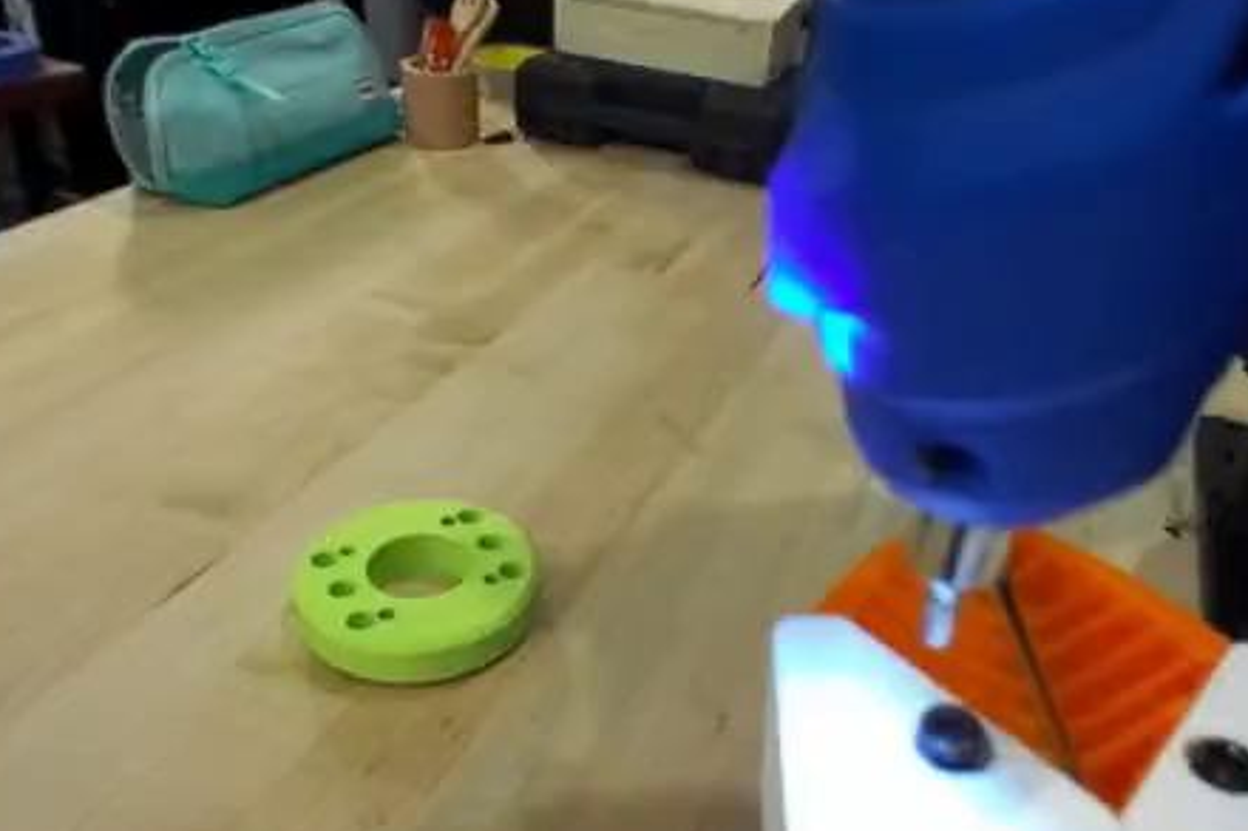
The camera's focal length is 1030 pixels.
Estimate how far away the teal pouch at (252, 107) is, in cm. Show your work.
Real span ≈ 11.0 cm
Opposite edges: (234, 23), (269, 187)
Span in pixels = sqrt((269 - 234)^2 + (187 - 23)^2) = 168 px
Depth = focal length * real span / span in pixels = 1030 * 11.0 / 168 = 67.4 cm
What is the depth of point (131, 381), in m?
0.508
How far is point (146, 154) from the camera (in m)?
0.663
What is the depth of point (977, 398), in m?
0.089
